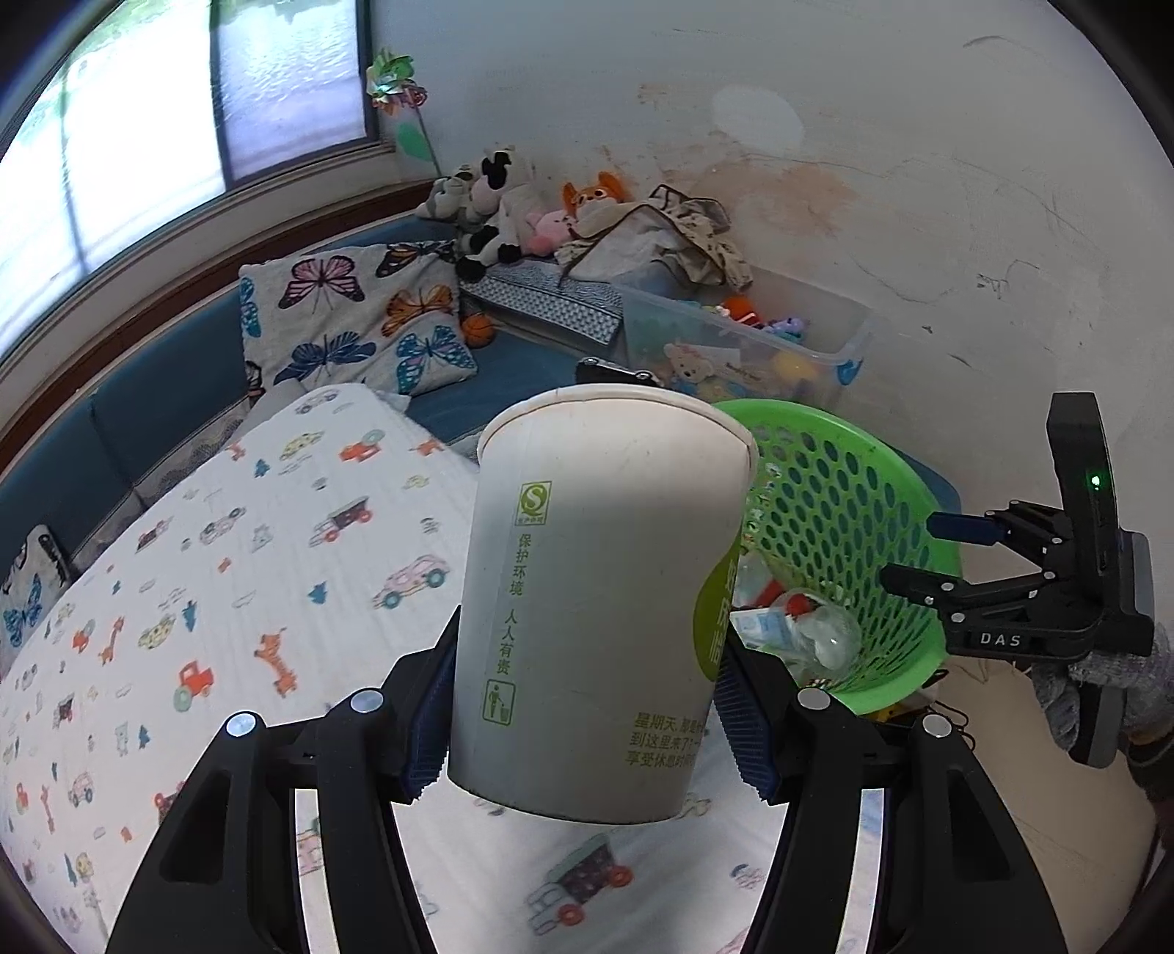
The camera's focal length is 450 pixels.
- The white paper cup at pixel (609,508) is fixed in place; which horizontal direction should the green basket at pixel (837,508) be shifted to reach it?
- Left.
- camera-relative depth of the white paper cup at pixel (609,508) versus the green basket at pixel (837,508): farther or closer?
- Closer.
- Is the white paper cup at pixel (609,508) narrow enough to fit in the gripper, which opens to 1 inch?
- No.
